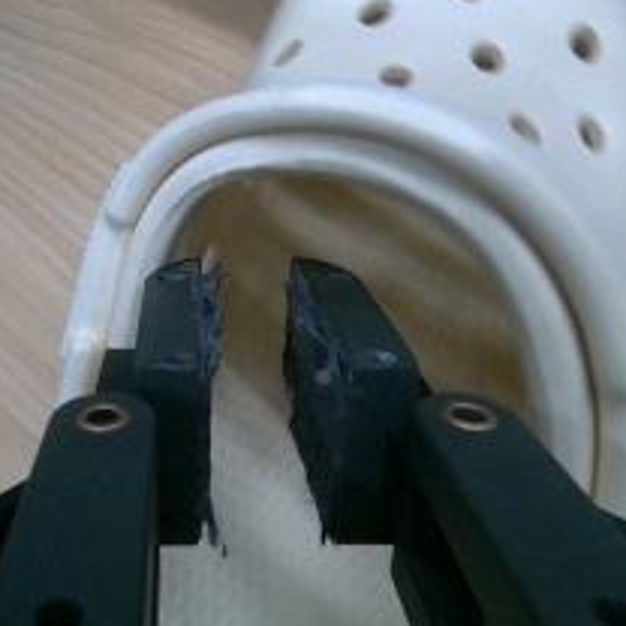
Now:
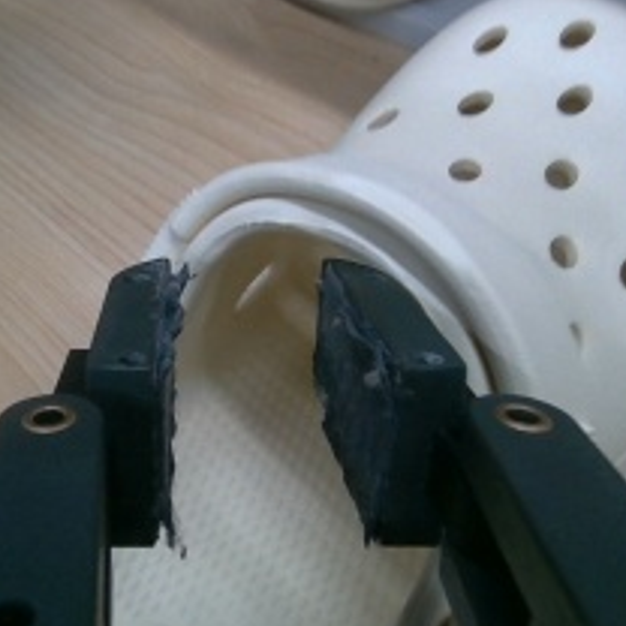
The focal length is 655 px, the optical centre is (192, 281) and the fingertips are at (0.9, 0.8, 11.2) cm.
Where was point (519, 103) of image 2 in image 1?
[418, 1]
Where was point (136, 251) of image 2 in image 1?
[42, 195]
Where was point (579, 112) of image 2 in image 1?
out of view
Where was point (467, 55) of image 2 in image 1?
out of view
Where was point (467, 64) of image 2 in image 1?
out of view
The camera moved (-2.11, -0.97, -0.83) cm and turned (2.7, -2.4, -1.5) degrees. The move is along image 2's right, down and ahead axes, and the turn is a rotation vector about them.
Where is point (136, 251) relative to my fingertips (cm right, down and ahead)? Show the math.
Same point in image 1: (42, 195)
Lens distortion: small
With the camera's turn undone = (42, 195) rotated by (-2.7, 2.4, 1.5) degrees = (73, 223)
Disparity in x = 73 - 136 = -63 px
Pixels from centre = 73 - 192 = -119 px
Depth = (focal length * move right - pixels from centre * move ahead) / disparity = (655 * (-2.11) - (-119) * (-0.83)) / (-63) = (-1382.05 - 98.77) / (-63) = -1480.82 / (-63) = 23.5 cm
Right of the camera = (x - centre x) * depth / focal length = (136 - 192) * 23.5 / 655 = -2.0 cm
Down from the camera = (y - centre y) * depth / focal length = (251 - 281) * 23.5 / 655 = -1.1 cm
Offset = (right, down, depth) - fingertips = (-2.0, -1.1, 23.5) - (0.9, 0.8, 11.2) = (-2.9, -1.9, 12.3) cm
Is that point where the fingertips would close? no
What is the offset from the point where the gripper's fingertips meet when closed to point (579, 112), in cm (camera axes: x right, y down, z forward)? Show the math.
Same point in image 1: out of view, so can't triangulate
Depth: about 13.8 cm
Right of the camera = (x - centre x) * depth / focal length = (579 - 192) * 13.8 / 655 = 8.2 cm
Down from the camera = (y - centre y) * depth / focal length = (112 - 281) * 13.8 / 655 = -3.6 cm
Offset = (right, down, depth) - fingertips = (8.2, -3.6, 13.8) - (0.9, 0.8, 11.2) = (7.3, -4.4, 2.6) cm
Is that point where the fingertips would close? no
